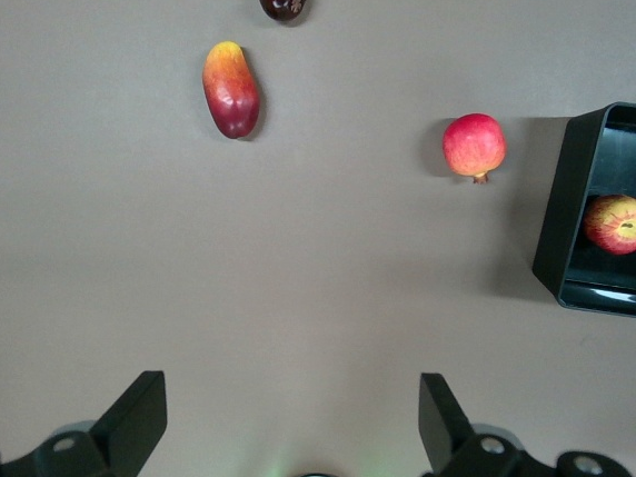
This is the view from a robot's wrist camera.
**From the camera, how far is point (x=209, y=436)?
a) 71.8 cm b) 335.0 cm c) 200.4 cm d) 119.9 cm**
a

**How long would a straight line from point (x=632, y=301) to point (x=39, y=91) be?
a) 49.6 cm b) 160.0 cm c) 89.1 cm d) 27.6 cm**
c

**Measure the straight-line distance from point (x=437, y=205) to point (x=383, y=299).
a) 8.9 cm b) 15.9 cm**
b

